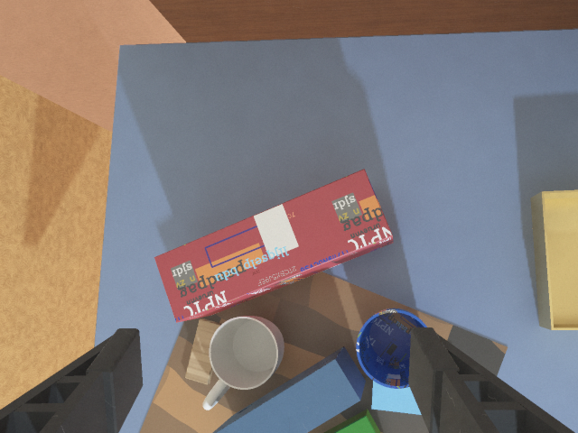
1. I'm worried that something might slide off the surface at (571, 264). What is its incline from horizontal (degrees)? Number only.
0
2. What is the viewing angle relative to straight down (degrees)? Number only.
13
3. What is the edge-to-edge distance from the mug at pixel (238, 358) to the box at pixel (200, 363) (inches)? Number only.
0.5
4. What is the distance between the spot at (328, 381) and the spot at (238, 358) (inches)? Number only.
5.5
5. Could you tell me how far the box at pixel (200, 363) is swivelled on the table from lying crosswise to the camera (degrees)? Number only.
76
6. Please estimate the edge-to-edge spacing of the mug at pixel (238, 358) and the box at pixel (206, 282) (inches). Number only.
0.5
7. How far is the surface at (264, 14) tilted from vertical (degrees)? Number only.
0
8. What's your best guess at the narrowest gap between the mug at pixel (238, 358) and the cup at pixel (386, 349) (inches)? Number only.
3.2
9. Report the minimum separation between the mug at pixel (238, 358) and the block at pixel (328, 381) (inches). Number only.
0.5
